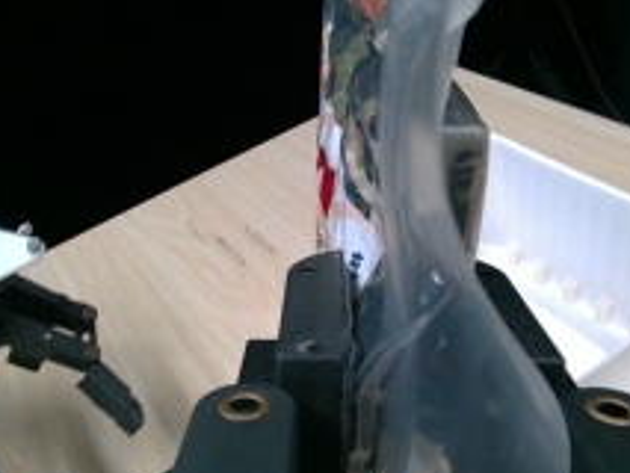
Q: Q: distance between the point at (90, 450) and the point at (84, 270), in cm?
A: 19.2 centimeters
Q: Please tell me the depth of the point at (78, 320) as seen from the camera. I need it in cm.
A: 34.9 centimeters
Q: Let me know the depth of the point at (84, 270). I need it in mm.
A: 548 millimeters
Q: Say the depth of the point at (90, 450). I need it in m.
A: 0.397 meters
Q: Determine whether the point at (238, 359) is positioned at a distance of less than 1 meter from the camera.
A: Yes
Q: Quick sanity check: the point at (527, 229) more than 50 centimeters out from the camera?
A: No
